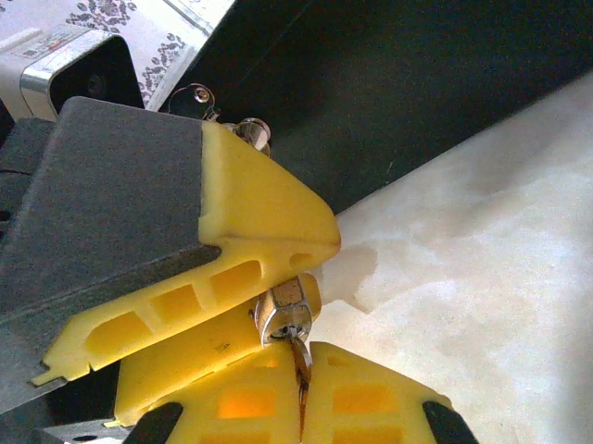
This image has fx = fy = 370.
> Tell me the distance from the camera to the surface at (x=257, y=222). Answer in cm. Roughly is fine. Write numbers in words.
seven centimetres
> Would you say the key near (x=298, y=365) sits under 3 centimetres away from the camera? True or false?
false
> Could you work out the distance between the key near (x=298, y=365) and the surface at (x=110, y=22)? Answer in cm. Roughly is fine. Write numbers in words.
seventy-five centimetres
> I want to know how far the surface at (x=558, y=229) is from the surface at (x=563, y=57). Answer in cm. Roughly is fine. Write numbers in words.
five centimetres
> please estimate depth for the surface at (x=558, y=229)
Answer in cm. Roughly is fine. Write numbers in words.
nine centimetres
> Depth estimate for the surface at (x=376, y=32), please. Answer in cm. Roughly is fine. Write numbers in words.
ten centimetres
